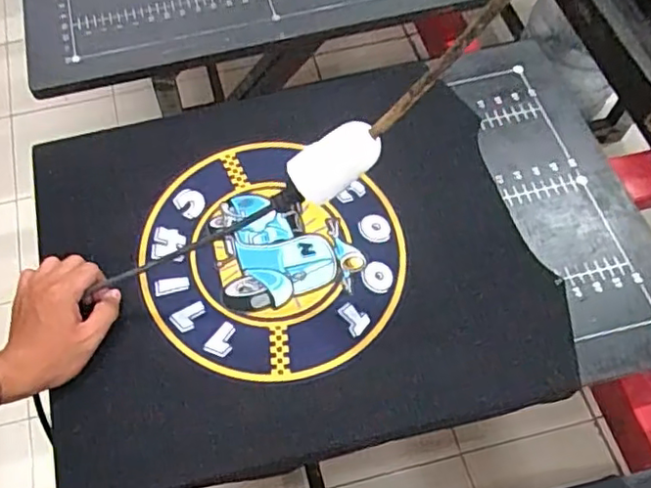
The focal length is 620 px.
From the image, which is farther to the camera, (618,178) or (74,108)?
(74,108)

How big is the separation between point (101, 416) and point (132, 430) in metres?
0.030

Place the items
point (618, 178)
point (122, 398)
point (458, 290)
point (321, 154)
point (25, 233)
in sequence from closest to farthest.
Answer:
1. point (321, 154)
2. point (122, 398)
3. point (458, 290)
4. point (618, 178)
5. point (25, 233)

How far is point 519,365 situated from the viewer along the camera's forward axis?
573mm

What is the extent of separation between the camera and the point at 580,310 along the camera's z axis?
606 millimetres

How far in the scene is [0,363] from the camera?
0.507 metres

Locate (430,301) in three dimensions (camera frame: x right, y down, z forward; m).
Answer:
(0.099, 0.056, 0.607)

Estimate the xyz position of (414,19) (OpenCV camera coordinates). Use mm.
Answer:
(113, -290, 826)

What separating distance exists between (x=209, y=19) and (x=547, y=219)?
0.491 m

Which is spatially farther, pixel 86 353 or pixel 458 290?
pixel 458 290

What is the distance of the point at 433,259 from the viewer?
2.076ft

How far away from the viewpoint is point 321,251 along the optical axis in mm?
629

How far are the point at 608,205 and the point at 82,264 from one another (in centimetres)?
52.6

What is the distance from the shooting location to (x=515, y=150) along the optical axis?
69.9 cm

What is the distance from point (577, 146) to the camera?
0.703 meters

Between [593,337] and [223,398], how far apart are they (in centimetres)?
34.3

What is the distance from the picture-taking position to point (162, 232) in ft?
2.071

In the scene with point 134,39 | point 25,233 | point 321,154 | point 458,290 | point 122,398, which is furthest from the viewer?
point 25,233

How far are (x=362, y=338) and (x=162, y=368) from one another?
0.188m

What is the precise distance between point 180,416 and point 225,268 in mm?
152

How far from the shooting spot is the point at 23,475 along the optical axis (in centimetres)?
140.5

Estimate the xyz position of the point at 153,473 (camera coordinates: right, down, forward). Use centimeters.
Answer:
(-14.9, 19.9, 52.0)

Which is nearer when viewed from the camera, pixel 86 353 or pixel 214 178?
pixel 86 353
